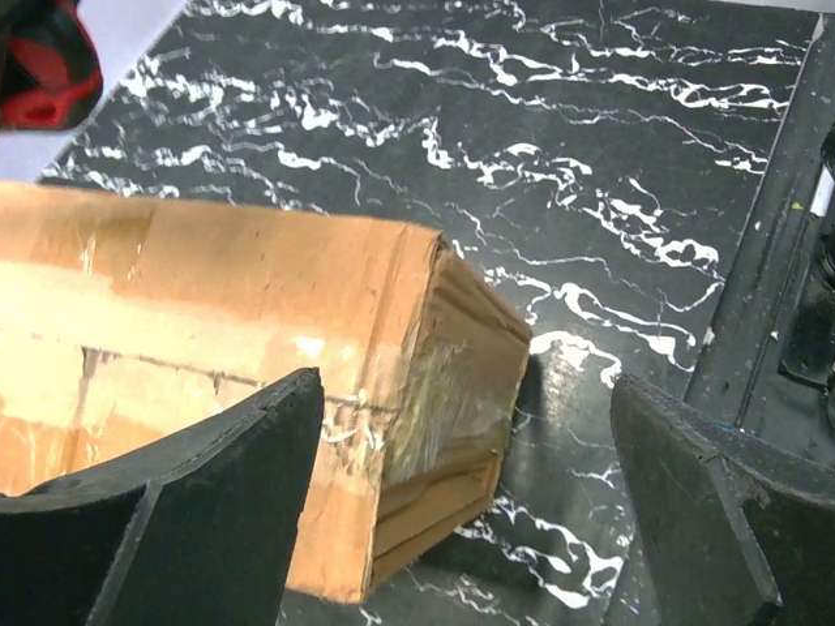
In the camera image, does the red-and-black utility knife seen at (13, 52) fail to be on the gripper's right? yes
When the box seen at (128, 307) is dragged toward the photo's centre, which side of it trails, left or right? left
Which side edge, left or right, would the red-and-black utility knife seen at (13, 52) leave the frame through if it took the longest horizontal path out? right
